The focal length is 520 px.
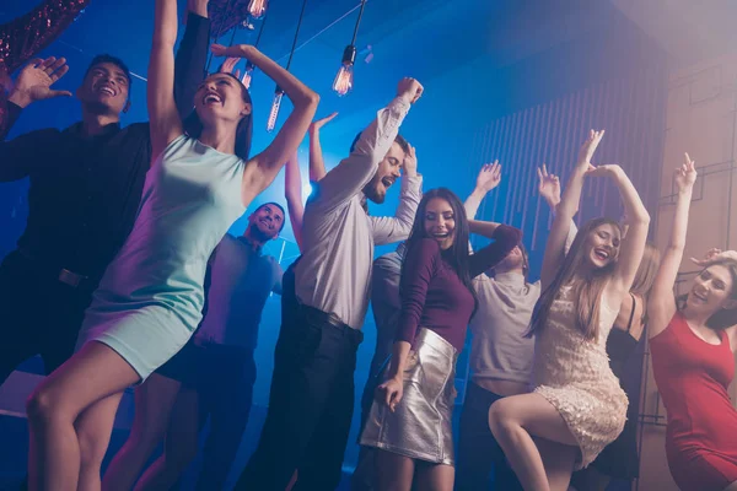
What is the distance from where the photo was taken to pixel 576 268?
92.5 inches

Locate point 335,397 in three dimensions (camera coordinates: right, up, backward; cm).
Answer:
(-11, -50, -173)

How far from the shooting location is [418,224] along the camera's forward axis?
2229 millimetres

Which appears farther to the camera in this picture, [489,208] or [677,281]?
[489,208]

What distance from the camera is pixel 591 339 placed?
2068 mm

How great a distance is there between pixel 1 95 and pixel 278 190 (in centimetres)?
462

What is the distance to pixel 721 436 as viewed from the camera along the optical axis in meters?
2.26

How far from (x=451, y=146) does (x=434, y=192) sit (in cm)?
338

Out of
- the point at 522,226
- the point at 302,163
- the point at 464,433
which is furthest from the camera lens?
the point at 302,163

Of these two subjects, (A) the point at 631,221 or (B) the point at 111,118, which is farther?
(A) the point at 631,221

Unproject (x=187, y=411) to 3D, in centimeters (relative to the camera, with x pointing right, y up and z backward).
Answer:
(-90, -82, -258)

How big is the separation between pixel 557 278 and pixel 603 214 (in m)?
1.48

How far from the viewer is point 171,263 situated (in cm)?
136

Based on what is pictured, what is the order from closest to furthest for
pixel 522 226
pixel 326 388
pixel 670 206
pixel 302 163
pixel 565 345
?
pixel 326 388
pixel 565 345
pixel 670 206
pixel 522 226
pixel 302 163

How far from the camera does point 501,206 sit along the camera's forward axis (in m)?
4.39

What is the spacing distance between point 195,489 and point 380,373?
4.50 ft

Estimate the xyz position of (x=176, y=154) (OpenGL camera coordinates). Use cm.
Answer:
(-58, 27, -157)

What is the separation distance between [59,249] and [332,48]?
3.89 meters

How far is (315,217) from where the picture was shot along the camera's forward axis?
1905mm

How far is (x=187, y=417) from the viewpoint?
2.57 m

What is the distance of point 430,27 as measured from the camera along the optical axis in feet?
14.4

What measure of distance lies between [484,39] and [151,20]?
10.1ft

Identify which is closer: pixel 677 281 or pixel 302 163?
pixel 677 281
